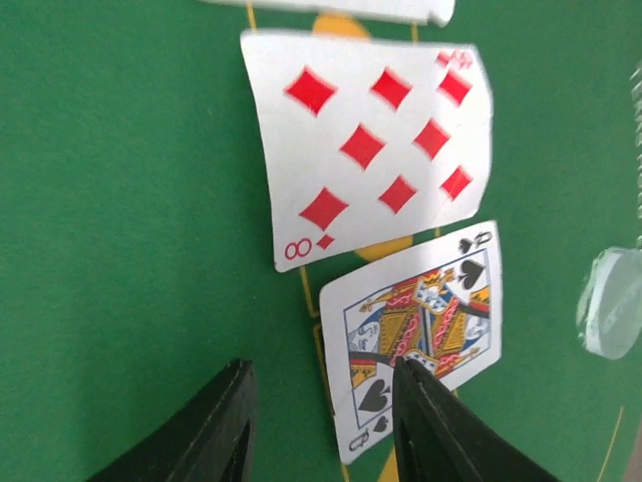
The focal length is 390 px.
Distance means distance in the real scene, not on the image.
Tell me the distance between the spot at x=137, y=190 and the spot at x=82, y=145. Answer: Roughly 1.4cm.
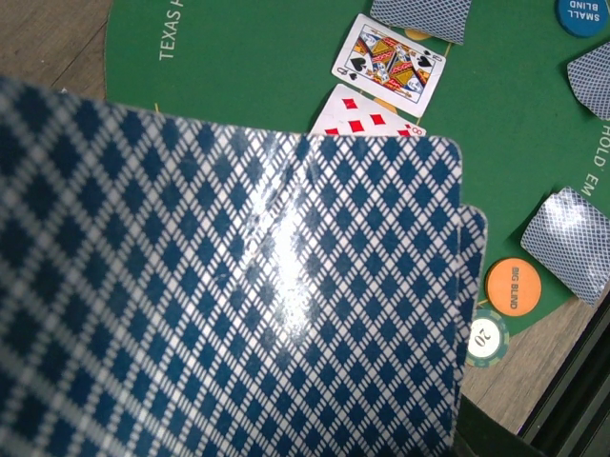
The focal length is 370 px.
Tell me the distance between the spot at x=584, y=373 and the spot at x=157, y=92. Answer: Roughly 43.2cm.
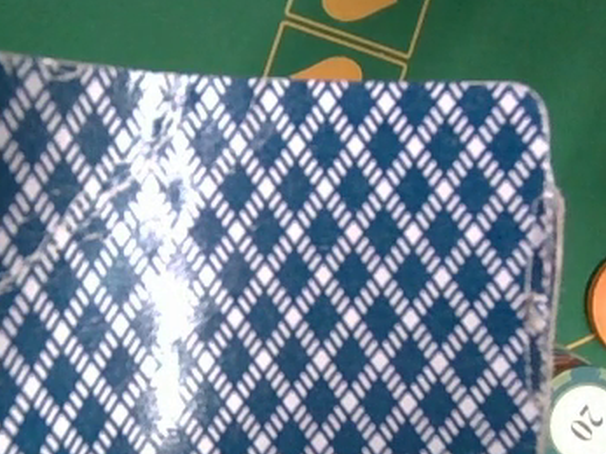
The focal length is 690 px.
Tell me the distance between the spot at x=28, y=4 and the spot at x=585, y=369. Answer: Roughly 25.1cm.
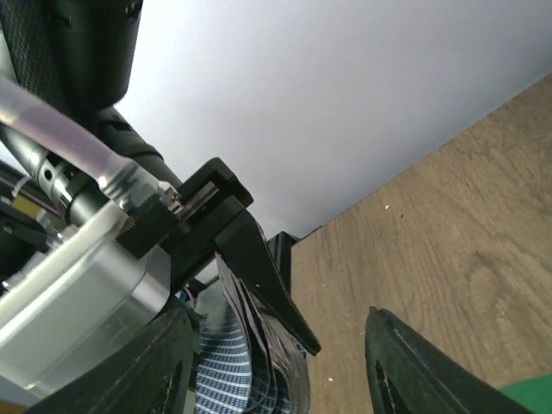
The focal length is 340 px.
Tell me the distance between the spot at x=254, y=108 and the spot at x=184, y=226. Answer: Roughly 45.4cm.
